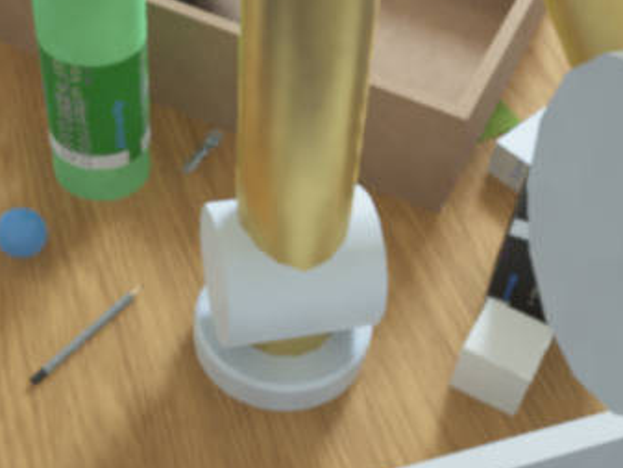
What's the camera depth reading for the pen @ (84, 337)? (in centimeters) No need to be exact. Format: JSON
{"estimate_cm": 82}

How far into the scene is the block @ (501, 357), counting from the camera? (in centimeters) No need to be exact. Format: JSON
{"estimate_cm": 79}

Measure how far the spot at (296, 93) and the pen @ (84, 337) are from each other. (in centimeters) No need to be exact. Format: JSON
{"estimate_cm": 31}

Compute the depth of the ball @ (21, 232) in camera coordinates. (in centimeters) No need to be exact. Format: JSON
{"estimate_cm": 85}

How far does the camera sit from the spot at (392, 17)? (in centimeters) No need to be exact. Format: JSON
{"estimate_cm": 116}

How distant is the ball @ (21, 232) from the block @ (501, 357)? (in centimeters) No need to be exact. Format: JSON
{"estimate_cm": 41}

